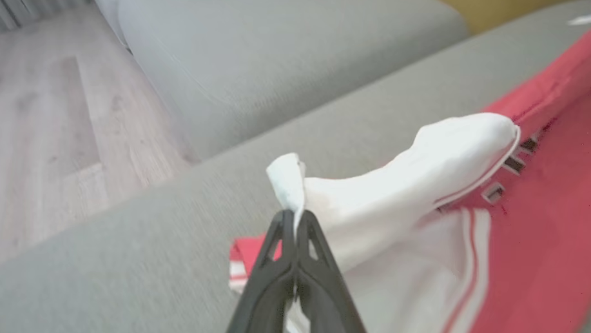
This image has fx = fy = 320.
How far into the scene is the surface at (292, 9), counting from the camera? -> Around 662 millimetres.
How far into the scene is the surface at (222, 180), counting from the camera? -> Around 303 millimetres.
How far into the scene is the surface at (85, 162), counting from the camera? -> Around 1013 millimetres.
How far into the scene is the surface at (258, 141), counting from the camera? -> Around 348 millimetres.
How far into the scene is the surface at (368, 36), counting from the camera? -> Around 566 millimetres.
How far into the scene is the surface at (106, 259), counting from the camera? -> Around 253 millimetres.
